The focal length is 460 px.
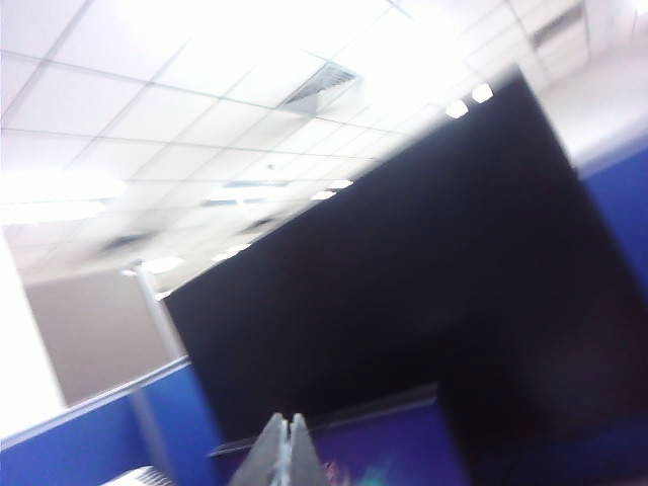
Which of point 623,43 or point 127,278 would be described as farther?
point 623,43

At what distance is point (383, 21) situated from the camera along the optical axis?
2950 mm

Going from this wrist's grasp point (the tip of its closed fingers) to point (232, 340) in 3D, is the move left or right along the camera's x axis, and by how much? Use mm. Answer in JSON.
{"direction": "left", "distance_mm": 137}

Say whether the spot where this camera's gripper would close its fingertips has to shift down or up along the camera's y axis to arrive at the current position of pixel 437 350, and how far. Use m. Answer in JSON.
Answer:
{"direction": "down", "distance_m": 0.093}

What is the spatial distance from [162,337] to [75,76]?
140.1 centimetres

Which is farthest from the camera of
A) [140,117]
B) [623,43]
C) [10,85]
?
[623,43]

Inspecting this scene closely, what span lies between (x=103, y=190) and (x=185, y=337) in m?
3.10

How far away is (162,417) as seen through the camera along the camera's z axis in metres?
1.02

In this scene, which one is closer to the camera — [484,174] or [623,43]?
[484,174]

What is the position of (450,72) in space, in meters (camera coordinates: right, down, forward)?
(1.024, -1.441, 3.938)

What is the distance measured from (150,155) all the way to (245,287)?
115.65 inches

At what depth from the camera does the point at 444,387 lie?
55.1cm

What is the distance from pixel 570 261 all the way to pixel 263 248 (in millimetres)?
379

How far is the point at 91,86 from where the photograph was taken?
2.45m

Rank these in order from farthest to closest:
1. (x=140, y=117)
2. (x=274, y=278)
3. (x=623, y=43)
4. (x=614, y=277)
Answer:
(x=623, y=43) → (x=140, y=117) → (x=274, y=278) → (x=614, y=277)

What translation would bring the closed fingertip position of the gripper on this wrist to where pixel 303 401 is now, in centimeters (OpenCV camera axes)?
(-2.8, 18.7, 55.0)

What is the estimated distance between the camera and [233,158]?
3.82m

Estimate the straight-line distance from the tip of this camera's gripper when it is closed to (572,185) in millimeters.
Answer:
456

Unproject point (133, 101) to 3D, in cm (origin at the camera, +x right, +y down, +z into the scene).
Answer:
(-114.7, -81.5, 269.8)

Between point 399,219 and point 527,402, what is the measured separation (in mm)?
248

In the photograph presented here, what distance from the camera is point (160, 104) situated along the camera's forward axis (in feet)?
9.27

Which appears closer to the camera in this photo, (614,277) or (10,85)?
(614,277)

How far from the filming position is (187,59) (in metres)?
2.57

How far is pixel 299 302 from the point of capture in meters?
0.63

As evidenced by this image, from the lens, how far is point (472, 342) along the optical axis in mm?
529

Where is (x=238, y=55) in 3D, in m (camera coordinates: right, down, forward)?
(-0.535, -1.092, 2.709)

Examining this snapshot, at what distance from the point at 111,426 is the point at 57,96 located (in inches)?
81.73
